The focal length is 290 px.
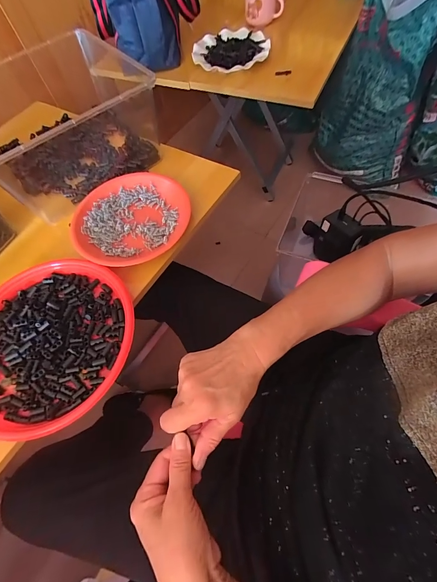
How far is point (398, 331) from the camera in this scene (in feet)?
0.90

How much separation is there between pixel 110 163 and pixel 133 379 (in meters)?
0.57

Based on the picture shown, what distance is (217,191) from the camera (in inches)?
20.30

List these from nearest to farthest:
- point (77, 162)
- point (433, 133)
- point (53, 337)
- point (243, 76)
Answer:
point (53, 337) → point (77, 162) → point (243, 76) → point (433, 133)

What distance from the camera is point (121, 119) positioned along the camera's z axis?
0.60 meters

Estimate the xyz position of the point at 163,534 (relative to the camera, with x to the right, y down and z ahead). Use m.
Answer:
(-0.044, 0.195, 0.230)

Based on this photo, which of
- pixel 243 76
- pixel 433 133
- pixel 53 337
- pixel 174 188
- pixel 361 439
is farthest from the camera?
pixel 433 133

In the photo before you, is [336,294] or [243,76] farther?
[243,76]

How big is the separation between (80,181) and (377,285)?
530mm

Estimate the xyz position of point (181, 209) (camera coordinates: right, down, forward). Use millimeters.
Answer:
(-63, -136, 473)

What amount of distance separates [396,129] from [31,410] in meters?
1.11

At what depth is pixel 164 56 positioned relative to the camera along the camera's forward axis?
67.7 cm

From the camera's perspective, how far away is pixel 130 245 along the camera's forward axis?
46.5 cm

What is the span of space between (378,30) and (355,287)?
0.77 meters

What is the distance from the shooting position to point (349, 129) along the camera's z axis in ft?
2.86

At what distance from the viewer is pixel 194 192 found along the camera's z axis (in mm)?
512

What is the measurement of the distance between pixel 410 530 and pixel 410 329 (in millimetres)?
152

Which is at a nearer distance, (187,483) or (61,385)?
(187,483)

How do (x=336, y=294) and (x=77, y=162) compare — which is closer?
(x=336, y=294)

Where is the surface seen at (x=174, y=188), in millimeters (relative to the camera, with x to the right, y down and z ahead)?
(-77, -178, 491)

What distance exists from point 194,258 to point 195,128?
25.27 inches

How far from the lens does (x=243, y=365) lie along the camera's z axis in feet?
1.00

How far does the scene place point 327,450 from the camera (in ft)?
0.85
